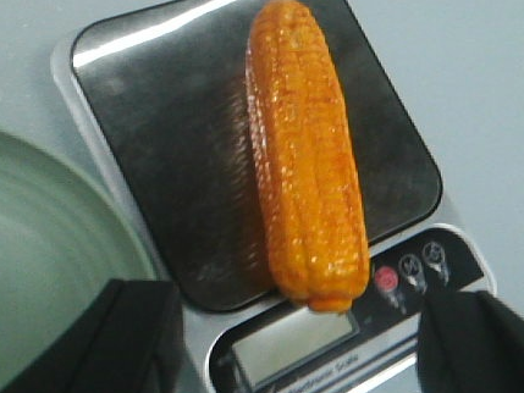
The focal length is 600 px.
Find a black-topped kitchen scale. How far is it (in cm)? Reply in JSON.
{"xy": [150, 78], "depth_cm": 26.2}
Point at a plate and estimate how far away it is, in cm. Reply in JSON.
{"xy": [22, 238], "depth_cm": 25.8}
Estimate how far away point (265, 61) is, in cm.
24.2
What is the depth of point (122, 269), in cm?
25.4
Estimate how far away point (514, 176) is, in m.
0.344
